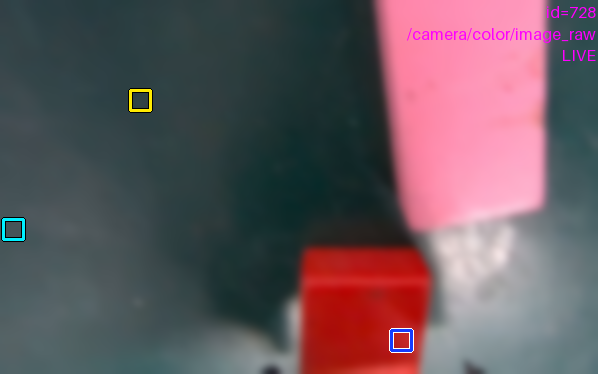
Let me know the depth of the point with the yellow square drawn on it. around 85 millimetres
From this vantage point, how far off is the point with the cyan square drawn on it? around 98 millimetres
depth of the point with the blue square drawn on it around 82 millimetres
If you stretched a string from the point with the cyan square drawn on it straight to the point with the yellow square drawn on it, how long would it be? around 40 millimetres
